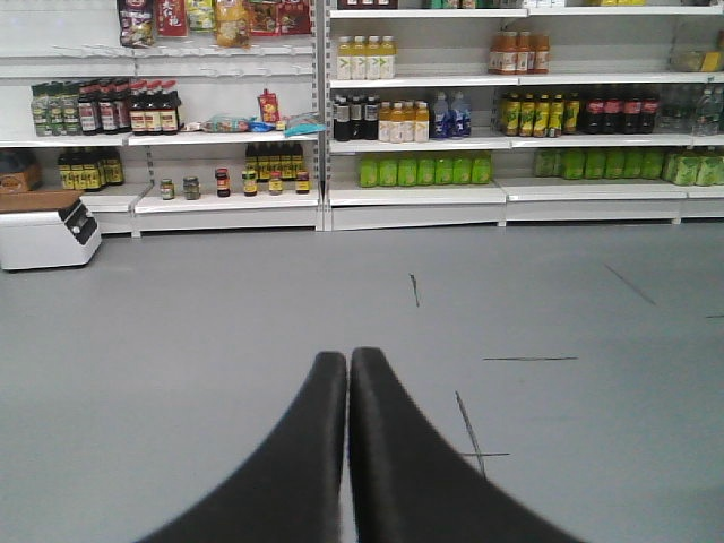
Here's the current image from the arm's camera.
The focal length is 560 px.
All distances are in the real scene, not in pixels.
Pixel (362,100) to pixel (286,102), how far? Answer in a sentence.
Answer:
That's roughly 0.45 m.
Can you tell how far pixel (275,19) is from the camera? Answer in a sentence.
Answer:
Its depth is about 2.75 m.
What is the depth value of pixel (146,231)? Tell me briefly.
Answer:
Approximately 2.77 m.
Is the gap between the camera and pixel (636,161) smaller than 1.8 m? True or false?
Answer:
false
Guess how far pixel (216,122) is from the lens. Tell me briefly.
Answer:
Roughly 2.72 m.
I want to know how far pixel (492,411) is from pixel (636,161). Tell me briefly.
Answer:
Looks like 2.05 m.
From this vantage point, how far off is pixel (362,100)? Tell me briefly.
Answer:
Depth: 2.75 m.
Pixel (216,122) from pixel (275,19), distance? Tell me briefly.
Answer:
Approximately 0.59 m.
